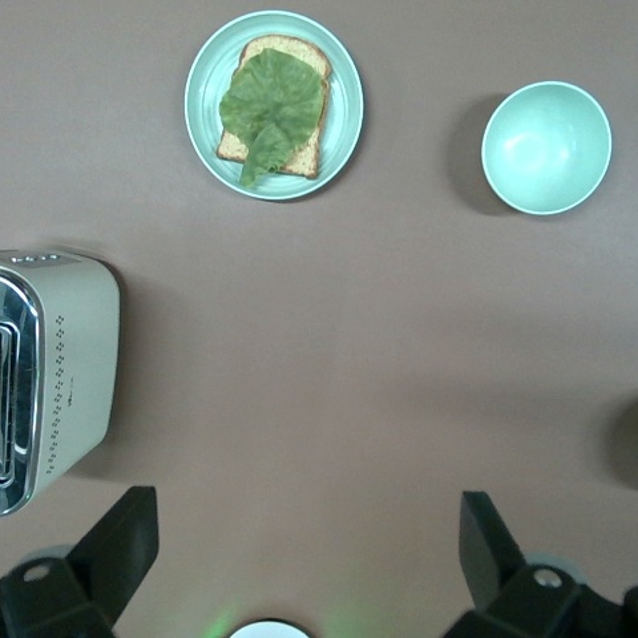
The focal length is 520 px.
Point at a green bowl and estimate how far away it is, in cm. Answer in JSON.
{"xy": [548, 136], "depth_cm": 57.3}
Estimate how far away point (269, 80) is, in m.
0.557
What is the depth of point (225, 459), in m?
0.672
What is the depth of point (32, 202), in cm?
62.0
